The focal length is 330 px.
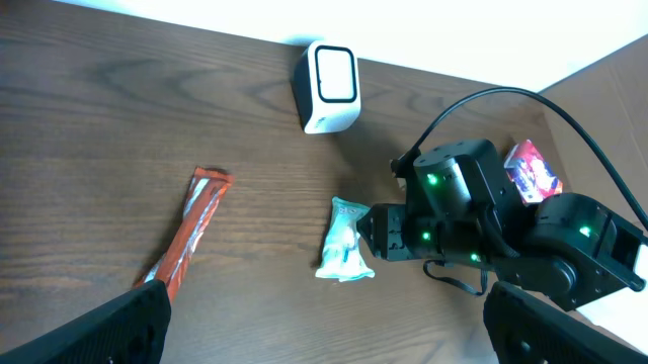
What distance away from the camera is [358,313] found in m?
0.485

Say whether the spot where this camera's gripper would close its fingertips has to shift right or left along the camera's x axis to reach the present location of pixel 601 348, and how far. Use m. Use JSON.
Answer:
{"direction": "right", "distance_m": 0.051}

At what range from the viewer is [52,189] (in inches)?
13.82

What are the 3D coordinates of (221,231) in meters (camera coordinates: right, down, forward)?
(-0.136, 0.063, 0.425)

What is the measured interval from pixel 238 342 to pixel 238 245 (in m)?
0.117

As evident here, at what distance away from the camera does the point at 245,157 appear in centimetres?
47.0

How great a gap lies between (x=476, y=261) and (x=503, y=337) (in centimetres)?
23.5

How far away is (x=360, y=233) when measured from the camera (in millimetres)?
450

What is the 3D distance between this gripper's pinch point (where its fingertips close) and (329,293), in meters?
0.398

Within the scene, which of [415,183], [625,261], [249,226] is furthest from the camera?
[249,226]

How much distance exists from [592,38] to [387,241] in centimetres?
74.0

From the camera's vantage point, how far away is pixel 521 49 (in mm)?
715

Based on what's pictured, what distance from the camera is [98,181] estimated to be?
374 millimetres

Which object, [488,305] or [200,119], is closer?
[488,305]

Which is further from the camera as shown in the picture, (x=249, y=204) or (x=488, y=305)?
(x=249, y=204)

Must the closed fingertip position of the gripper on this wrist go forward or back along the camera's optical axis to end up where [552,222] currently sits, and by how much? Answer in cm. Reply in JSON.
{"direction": "forward", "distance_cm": 16.1}

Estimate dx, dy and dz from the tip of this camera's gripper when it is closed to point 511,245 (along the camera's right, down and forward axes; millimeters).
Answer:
(153, 18, 174)

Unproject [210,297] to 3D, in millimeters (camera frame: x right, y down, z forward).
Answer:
(-141, 139, 396)

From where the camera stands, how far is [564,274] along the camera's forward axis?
0.233m

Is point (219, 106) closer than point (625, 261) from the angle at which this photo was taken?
No

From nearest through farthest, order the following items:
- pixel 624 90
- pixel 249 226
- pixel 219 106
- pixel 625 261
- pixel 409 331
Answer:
pixel 625 261, pixel 249 226, pixel 219 106, pixel 409 331, pixel 624 90

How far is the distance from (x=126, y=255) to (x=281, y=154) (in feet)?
0.794

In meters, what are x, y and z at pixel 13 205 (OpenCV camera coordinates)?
(-0.320, 0.024, 0.332)

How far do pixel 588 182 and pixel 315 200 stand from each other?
79.5cm

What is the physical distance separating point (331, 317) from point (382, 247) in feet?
0.494

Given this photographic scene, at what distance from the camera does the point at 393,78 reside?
0.678 m

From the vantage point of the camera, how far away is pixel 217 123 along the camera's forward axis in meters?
0.464
